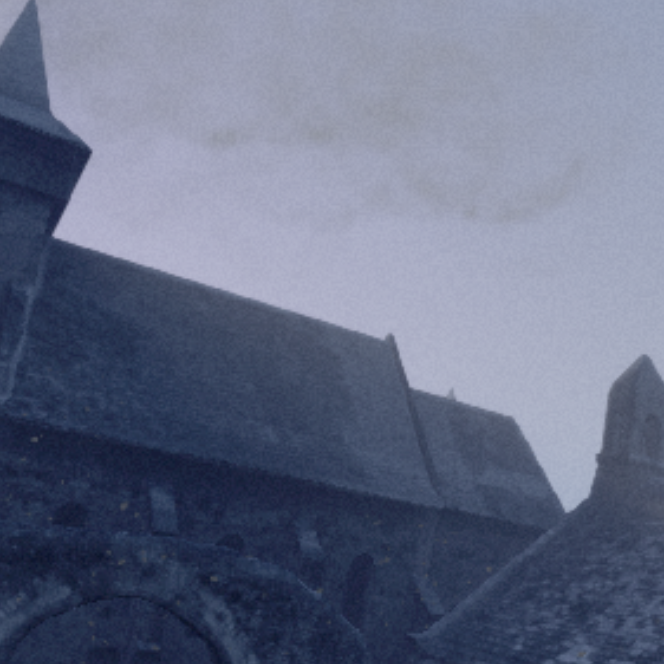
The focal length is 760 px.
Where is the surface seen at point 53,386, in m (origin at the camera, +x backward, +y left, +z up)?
(-19.35, 7.17, -1.50)

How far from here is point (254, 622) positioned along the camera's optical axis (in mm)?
15354

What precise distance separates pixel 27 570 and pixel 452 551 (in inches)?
563

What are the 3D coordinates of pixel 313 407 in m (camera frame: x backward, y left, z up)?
(-23.93, 0.61, -2.53)

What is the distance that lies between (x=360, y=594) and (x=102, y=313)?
11338mm

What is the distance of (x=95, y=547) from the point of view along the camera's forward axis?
569 inches

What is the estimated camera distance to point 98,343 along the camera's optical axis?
21.4 meters

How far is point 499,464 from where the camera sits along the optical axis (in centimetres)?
2747

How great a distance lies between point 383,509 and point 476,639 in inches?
190

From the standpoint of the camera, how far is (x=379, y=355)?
27.9m

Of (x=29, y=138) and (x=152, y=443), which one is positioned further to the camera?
(x=29, y=138)

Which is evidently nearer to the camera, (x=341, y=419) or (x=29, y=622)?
(x=29, y=622)

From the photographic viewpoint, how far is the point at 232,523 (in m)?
20.2

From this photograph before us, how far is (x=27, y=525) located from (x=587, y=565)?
48.5ft

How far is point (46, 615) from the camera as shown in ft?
45.4

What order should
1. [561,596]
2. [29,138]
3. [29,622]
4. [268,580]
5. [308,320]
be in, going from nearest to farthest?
[29,622] < [268,580] < [561,596] < [29,138] < [308,320]

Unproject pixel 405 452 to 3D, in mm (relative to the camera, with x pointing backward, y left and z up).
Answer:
(-24523, -2393, -4063)

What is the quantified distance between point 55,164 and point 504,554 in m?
18.4

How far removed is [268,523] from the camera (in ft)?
68.0

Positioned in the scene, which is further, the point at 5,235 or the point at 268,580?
the point at 5,235

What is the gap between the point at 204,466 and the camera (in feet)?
66.3

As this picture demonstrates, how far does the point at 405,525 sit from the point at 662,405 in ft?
30.6

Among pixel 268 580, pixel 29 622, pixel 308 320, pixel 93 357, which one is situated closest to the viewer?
pixel 29 622
